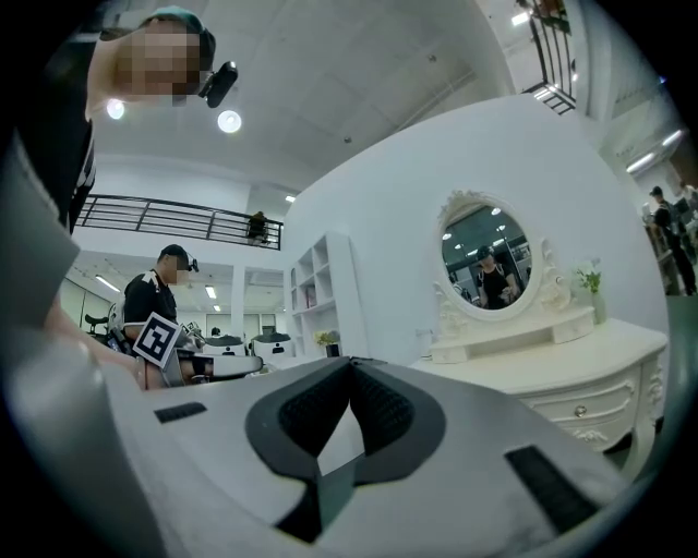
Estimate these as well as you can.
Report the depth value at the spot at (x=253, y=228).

3.25m.

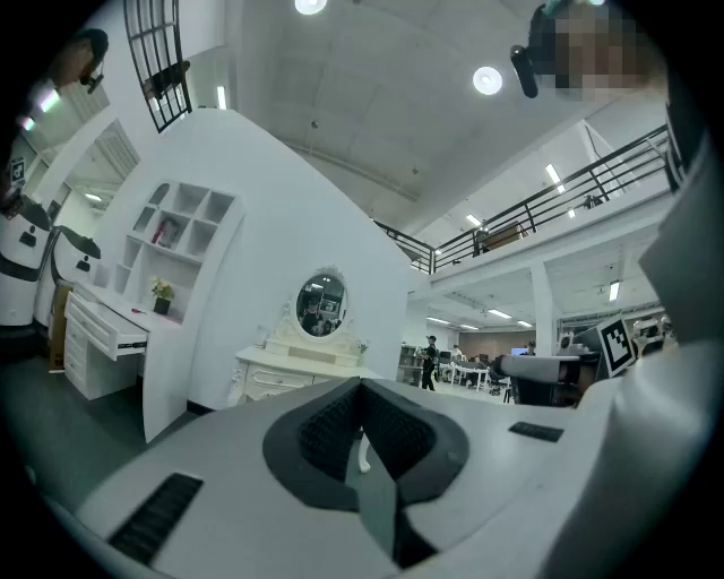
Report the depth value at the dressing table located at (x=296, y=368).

0.98m.

